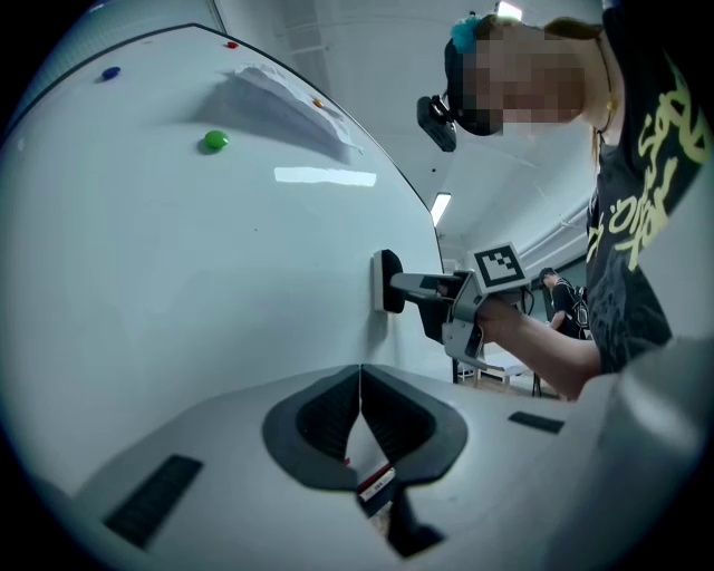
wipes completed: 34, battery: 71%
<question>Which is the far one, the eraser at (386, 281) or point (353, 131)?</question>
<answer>point (353, 131)</answer>
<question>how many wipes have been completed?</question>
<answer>34 wipes have been completed.</answer>
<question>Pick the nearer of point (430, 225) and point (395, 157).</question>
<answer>point (430, 225)</answer>
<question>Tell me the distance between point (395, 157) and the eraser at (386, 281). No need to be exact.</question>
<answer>~274 centimeters</answer>
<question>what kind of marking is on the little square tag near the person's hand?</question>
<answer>a black and white blocky marker pattern</answer>
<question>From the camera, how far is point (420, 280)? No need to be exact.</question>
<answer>~24 centimeters</answer>
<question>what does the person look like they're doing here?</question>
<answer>wiping a whiteboard</answer>
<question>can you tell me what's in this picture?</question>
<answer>a fisheye view past a gripper's dark jaws shows a person in a cap and dark t-shirt using a hand-held gripper to press an eraser against a whiteboard that has colorful magnets and a piece of paper on it.</answer>
